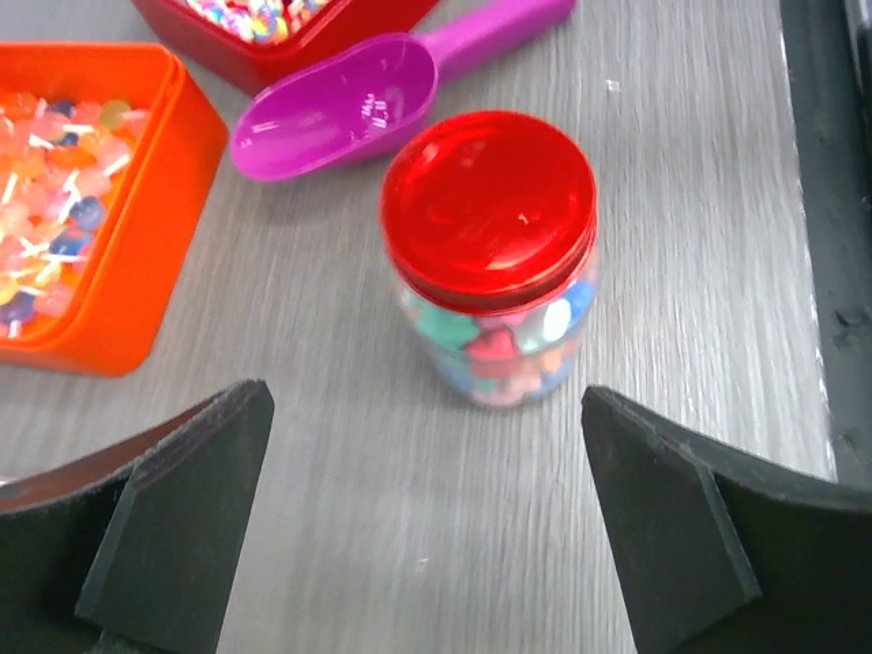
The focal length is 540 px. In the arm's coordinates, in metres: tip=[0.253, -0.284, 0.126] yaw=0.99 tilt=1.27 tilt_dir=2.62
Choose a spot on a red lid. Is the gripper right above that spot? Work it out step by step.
Red lid: pixel (488, 198)
Where the gripper would land: (473, 458)
Offset right in the picture ≈ 0.020 m
Offset up in the picture ≈ 0.053 m
Picture right, in the arm's axes = (cos(yaw), sin(yaw)) = (cos(0.99), sin(0.99)) = (0.549, 0.836)
Picture up, in the arm's axes = (-sin(yaw), cos(yaw)) = (-0.836, 0.549)
Move = offset right × picture right + offset up × picture up = 0.020 × (0.549, 0.836) + 0.053 × (-0.836, 0.549) = (-0.033, 0.046) m
Target = tip + move = (0.253, -0.284) + (-0.033, 0.046) = (0.220, -0.238) m
Distance to move = √((-0.033)² + 0.046²) = 0.057 m
Lined up (within 0.02 m)? 0.057 ≥ 0.02, so no
